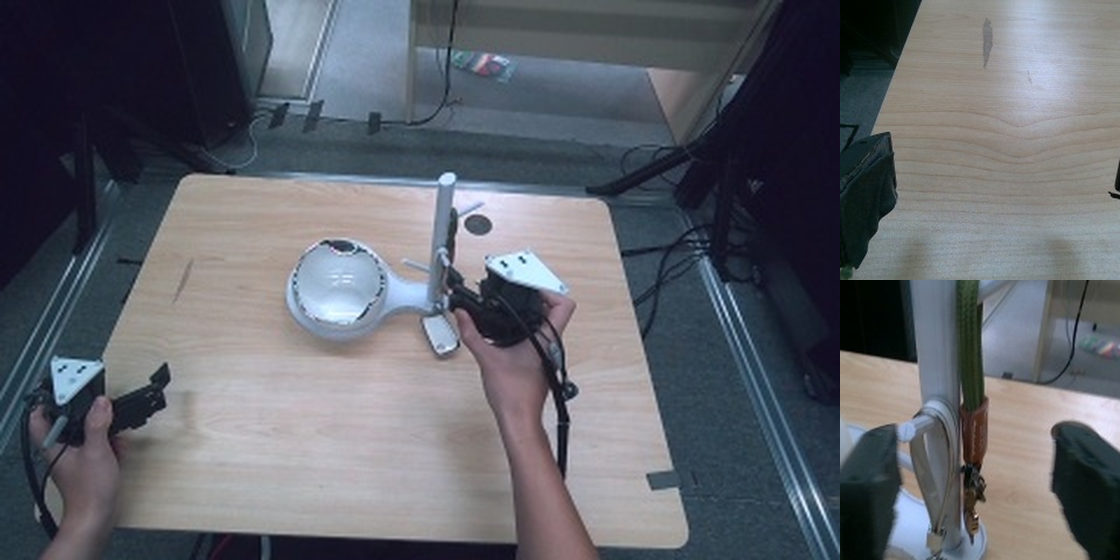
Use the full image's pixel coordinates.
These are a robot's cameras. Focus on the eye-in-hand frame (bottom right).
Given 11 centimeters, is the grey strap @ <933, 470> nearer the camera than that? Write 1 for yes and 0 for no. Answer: 0
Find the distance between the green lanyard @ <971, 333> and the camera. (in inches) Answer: 5.2
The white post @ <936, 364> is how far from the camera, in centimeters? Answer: 14.1
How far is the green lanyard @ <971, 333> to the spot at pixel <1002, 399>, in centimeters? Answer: 28.1
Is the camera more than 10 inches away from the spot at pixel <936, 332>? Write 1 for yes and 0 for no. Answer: 0
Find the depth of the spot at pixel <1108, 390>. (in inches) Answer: 61.5
